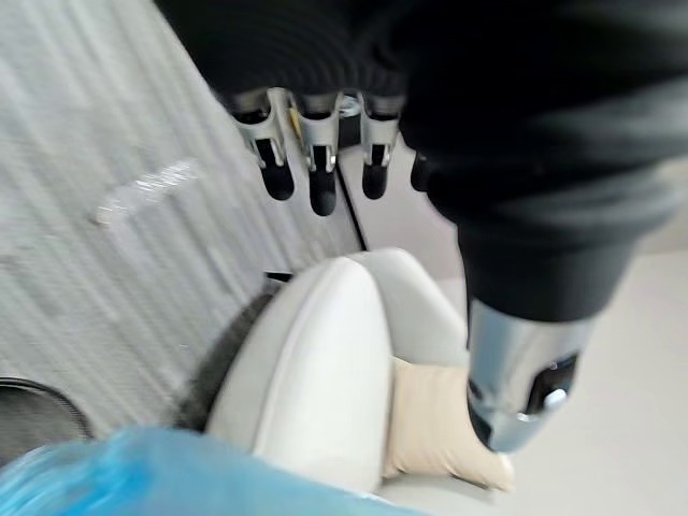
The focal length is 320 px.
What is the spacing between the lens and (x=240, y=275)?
1041mm

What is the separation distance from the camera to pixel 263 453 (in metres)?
0.539

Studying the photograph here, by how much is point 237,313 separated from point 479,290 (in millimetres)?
1034

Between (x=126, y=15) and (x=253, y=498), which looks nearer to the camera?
(x=253, y=498)

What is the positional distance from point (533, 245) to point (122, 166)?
89.8cm

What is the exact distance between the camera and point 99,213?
0.668m

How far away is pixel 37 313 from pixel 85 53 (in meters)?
0.548

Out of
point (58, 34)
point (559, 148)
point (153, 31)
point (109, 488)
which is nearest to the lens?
point (559, 148)

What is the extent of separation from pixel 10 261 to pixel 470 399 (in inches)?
28.97

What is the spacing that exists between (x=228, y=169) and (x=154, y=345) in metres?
0.587

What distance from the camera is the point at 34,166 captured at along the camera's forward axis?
1.871 ft

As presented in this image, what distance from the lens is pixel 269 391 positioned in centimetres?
59.9

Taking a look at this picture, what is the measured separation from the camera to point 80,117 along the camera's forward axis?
2.145ft

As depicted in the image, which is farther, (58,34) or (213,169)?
(213,169)

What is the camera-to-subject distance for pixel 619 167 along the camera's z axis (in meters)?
0.043

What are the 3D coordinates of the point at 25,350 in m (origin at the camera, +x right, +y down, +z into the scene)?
(-0.541, 0.139, 0.526)

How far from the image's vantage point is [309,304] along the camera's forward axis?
762 mm

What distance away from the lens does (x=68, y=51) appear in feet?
2.112

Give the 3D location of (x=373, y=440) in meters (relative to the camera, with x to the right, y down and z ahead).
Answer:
(0.055, 0.466, 0.870)

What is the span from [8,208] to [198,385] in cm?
54.0

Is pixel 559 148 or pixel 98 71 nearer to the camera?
pixel 559 148

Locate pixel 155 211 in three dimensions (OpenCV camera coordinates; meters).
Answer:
(-0.481, -0.136, 0.787)

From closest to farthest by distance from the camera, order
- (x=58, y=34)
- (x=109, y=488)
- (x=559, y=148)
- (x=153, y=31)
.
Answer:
(x=559, y=148) < (x=109, y=488) < (x=58, y=34) < (x=153, y=31)
